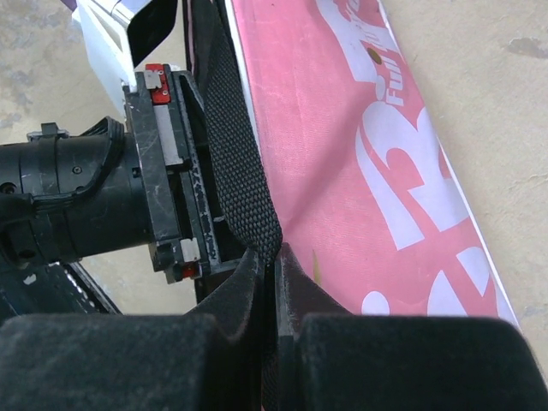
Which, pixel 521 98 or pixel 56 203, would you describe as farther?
pixel 521 98

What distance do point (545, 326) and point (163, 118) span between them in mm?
282

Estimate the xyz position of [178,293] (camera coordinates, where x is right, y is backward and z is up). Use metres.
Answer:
(-0.080, -0.310, -0.073)

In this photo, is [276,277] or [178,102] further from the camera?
[178,102]

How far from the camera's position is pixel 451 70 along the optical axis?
27.5cm

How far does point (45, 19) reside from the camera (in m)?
0.350

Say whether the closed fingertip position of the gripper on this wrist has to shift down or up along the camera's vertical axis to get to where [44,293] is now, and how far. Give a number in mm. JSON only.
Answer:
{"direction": "down", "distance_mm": 61}

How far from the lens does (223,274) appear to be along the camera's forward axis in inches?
6.45

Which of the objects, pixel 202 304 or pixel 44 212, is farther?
pixel 44 212

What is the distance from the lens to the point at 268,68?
0.554 ft

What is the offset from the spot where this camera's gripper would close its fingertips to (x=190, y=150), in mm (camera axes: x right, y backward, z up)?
(-36, -17, 42)

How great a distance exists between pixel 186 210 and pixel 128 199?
2.5 cm

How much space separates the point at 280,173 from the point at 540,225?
0.701 feet

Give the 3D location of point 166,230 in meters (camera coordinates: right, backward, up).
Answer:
(-0.044, -0.152, -0.010)

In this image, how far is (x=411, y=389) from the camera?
3.0 centimetres

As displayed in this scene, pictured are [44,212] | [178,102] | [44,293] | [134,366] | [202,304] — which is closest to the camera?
[134,366]

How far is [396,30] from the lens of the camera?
28.5 centimetres

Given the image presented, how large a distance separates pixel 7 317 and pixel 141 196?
275 mm

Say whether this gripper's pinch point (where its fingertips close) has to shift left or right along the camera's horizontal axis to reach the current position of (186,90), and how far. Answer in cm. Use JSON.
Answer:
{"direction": "left", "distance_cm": 3.9}

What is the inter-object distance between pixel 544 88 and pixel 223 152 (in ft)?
0.828

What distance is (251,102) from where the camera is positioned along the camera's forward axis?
0.507 ft

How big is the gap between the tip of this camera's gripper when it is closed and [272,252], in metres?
0.025

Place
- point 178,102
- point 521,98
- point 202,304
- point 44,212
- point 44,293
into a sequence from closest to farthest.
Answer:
point 202,304 → point 44,212 → point 178,102 → point 521,98 → point 44,293

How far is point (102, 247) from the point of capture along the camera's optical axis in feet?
0.550

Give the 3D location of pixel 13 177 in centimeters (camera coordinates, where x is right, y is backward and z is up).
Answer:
(-10.4, -14.7, 1.1)

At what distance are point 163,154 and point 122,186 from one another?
0.074 feet

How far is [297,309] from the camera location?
8.1 cm
